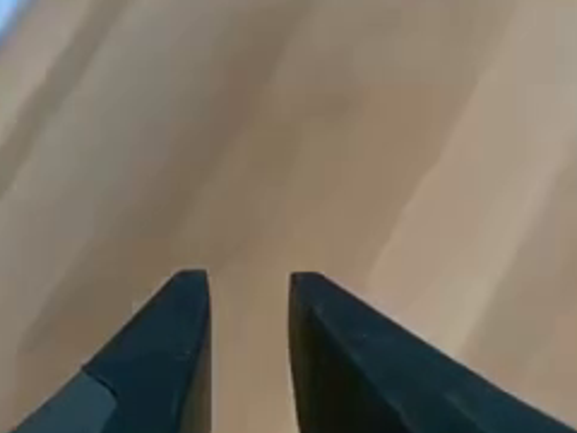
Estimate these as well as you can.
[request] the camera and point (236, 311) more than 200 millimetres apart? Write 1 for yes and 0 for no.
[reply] 1
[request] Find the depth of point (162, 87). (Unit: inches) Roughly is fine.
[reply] I'd estimate 16 inches.
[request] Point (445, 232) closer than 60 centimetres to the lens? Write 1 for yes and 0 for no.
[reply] 1
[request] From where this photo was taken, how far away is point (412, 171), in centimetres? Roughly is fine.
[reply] Estimated at 34 centimetres.
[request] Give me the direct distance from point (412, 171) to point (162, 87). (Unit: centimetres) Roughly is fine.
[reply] Looks like 15 centimetres.
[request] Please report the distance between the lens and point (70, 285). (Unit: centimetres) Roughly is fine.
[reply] 38 centimetres, roughly.
